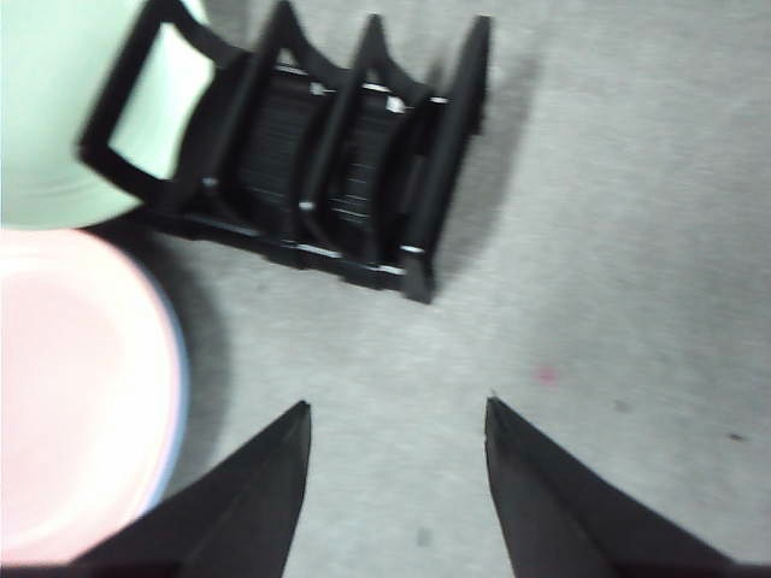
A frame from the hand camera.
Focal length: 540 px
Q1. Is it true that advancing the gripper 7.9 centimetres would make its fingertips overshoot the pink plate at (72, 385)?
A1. no

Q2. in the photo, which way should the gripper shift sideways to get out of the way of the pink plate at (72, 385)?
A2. right

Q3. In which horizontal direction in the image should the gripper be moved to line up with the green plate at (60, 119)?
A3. left

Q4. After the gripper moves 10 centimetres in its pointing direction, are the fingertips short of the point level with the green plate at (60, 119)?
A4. yes

